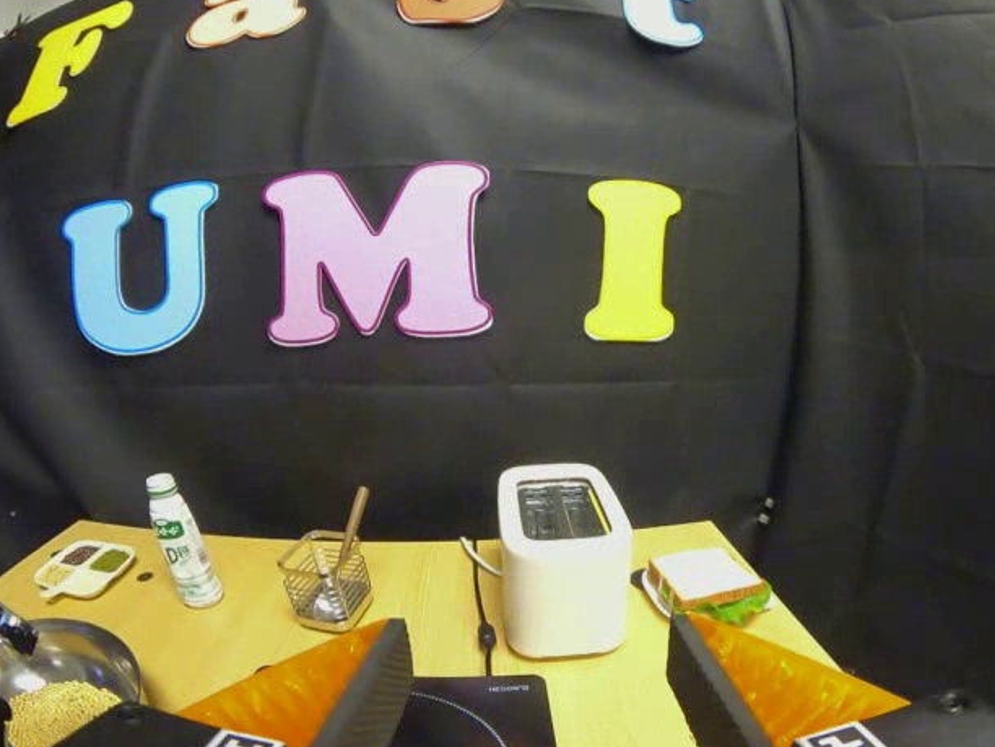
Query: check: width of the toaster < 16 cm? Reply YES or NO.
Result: YES
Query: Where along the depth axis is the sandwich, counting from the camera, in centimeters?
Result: Around 54.1 cm
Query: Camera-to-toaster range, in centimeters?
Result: Around 55.1 cm
